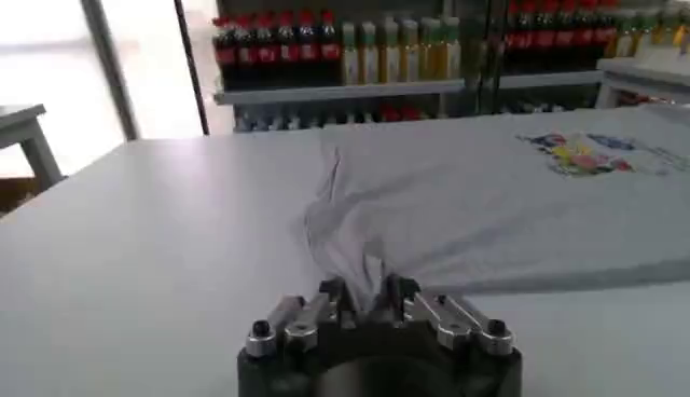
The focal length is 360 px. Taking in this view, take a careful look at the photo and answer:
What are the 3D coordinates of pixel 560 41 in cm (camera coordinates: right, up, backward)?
(74.9, 56.5, -123.4)

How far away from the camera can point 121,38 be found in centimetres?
171.6

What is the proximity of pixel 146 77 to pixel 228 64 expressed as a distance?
2.819 feet

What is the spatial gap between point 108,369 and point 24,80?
233.7 centimetres

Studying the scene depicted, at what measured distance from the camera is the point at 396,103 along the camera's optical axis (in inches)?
51.95

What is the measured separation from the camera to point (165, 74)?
180.7 centimetres

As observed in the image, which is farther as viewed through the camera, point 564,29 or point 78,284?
point 564,29

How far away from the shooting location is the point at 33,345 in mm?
189

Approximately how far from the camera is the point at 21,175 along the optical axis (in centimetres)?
187.1

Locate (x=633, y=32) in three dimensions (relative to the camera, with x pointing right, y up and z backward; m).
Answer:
(0.981, 0.580, -1.207)

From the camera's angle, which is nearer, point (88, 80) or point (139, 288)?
point (139, 288)

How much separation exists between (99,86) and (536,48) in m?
2.035

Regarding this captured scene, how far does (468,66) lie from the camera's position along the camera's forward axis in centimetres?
124.0

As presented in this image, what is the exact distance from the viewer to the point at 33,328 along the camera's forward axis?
20.0 centimetres

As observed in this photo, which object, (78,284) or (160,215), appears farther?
(160,215)

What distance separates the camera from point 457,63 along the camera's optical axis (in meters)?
1.241

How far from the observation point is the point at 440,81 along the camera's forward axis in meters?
1.270

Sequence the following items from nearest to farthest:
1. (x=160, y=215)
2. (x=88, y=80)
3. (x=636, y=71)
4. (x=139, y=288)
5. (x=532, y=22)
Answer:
(x=139, y=288)
(x=160, y=215)
(x=636, y=71)
(x=532, y=22)
(x=88, y=80)

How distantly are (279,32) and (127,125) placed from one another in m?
1.197

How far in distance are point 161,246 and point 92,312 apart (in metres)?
0.066

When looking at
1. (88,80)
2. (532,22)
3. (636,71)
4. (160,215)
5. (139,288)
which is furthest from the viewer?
(88,80)

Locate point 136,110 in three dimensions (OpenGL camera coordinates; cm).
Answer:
(-111.8, 49.2, -188.3)

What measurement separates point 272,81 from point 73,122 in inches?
54.54
